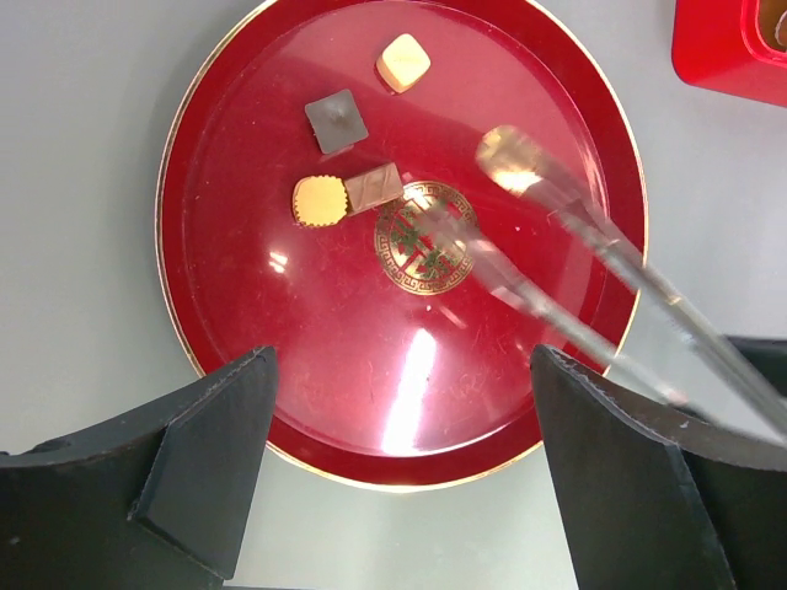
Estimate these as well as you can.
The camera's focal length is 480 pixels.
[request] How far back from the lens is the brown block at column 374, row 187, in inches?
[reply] It's roughly 10.6 in from the lens.
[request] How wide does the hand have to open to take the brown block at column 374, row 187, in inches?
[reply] 0.7 in wide.
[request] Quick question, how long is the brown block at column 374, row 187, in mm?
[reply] Best guess, 31 mm.
